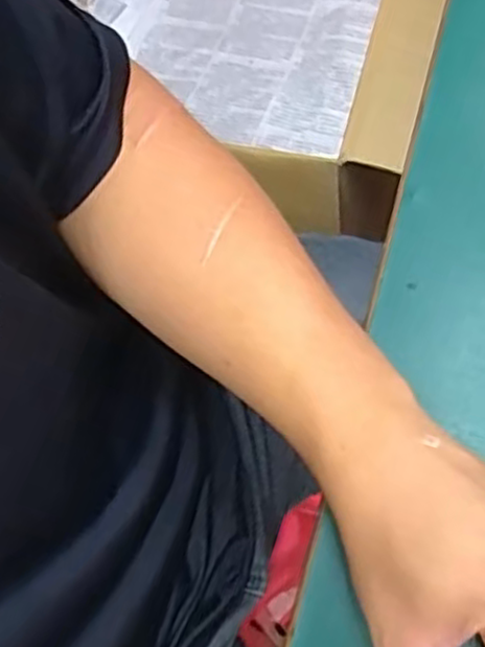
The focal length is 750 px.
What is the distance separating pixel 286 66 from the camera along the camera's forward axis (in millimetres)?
697

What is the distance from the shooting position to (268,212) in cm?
37.5

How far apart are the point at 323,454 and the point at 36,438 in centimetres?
12.1

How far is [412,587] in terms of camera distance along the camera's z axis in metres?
0.290

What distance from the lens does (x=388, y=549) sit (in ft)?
0.982

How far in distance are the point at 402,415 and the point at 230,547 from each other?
0.193m

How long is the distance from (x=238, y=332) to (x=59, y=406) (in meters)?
0.085

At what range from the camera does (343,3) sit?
703 mm

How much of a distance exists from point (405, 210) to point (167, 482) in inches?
7.84

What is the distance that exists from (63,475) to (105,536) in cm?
4.4

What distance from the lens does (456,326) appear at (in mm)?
378

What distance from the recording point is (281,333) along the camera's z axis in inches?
13.48

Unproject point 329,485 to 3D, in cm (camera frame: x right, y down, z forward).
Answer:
(3.9, 6.8, 32.7)

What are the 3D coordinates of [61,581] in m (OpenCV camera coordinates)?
(-0.076, 0.111, 0.366)

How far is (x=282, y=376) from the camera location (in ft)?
1.117

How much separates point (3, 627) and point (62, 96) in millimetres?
219

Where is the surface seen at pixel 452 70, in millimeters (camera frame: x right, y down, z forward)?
(124, -151, 422)

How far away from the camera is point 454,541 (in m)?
0.281
